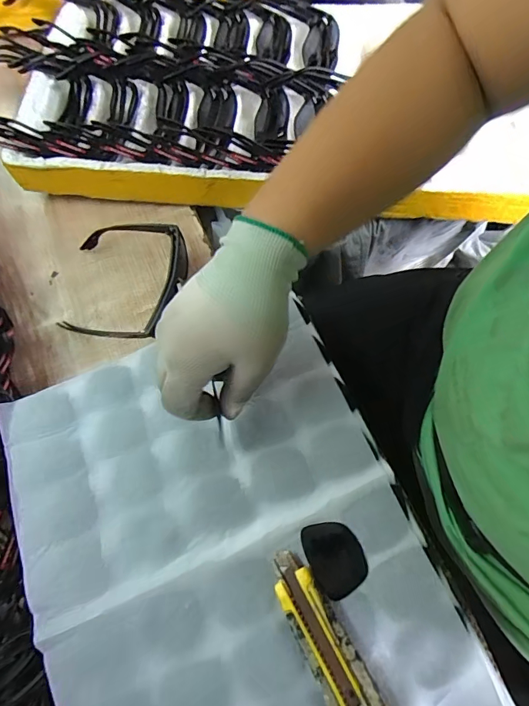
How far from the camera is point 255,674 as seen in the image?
0.310m

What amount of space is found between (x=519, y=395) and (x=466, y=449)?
61mm

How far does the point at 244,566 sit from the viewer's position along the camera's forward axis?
33.3 cm

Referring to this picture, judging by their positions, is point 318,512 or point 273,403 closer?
point 318,512

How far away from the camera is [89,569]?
0.333 m

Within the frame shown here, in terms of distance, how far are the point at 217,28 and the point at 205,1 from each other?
1.49 inches

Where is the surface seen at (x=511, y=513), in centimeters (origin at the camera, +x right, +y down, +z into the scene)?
(16.3, 10.7, 27.6)

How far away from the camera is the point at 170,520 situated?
0.347 m

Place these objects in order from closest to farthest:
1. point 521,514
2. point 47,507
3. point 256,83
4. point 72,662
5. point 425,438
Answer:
point 521,514
point 72,662
point 47,507
point 425,438
point 256,83

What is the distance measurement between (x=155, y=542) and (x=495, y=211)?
543 millimetres

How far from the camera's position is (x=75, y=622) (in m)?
0.314

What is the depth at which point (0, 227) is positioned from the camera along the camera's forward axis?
23.19 inches

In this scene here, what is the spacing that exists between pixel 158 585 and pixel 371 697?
0.553ft

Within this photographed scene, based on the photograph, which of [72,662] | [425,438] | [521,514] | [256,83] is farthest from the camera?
[256,83]

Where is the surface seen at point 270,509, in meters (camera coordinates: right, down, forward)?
(0.005, 0.130, 0.347)

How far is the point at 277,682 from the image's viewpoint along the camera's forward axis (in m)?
0.307

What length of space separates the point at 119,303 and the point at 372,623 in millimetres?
433

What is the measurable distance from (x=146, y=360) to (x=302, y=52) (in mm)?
591

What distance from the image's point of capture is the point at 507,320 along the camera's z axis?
11.26 inches

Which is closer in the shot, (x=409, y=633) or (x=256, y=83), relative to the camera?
(x=409, y=633)

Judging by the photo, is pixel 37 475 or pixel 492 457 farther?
pixel 37 475

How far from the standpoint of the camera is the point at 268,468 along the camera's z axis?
1.187 feet

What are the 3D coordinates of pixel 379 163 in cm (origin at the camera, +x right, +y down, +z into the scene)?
(7.8, -12.9, 28.3)
